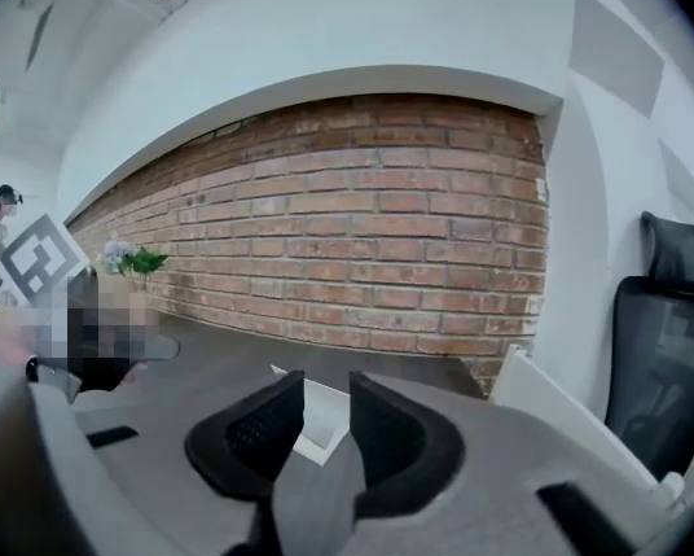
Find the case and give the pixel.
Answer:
(320,419)

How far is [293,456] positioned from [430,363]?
1.206 feet

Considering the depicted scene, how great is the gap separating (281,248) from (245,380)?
0.34 metres

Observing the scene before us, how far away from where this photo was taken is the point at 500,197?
41.0 centimetres

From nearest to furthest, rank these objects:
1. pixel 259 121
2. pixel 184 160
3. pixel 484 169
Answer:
pixel 484 169, pixel 259 121, pixel 184 160

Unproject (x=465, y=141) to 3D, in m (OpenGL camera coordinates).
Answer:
(0.308, 0.341, -0.405)

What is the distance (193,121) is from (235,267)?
1.602ft

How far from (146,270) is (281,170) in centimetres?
54.7

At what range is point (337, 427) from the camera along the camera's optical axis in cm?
23.1

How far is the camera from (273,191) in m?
0.50

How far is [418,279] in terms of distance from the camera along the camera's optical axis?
1.532 feet

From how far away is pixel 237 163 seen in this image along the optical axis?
507 mm

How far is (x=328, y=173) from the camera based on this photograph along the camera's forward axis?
0.47 metres

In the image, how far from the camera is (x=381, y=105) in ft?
1.39

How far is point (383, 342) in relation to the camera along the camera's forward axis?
0.50m

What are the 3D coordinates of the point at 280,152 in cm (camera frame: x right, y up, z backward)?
(-18.4, 36.1, -48.2)

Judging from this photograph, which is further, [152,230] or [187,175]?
[152,230]

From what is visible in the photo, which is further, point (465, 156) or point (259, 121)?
point (259, 121)
